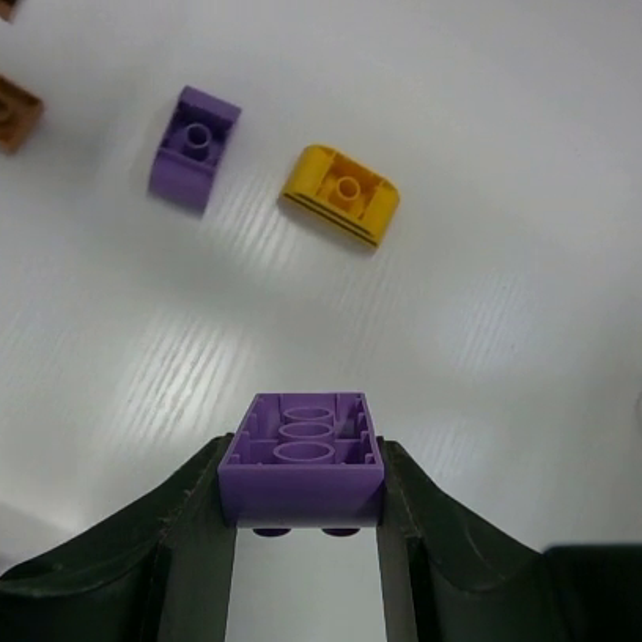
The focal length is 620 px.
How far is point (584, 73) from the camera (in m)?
0.414
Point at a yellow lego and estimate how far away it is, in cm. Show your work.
Position in the image: (337, 189)
Edges: (294, 166), (391, 219)
Apparent size = √((391 − 294)² + (219 − 166)²) = 111 px
Actual size ≈ 6.0 cm
Distance = focal length × actual size ÷ apparent size = 620 × 6.0 ÷ 111 = 33.5 cm
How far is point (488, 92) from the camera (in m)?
0.392
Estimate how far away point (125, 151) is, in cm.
32.6
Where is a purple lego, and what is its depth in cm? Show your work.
Position in the image: (197, 134)
Edges: (173, 200), (212, 96)
Apparent size = √((212 − 173)² + (200 − 96)²) = 111 px
Actual size ≈ 5.8 cm
Distance = focal length × actual size ÷ apparent size = 620 × 5.8 ÷ 111 = 32.4 cm
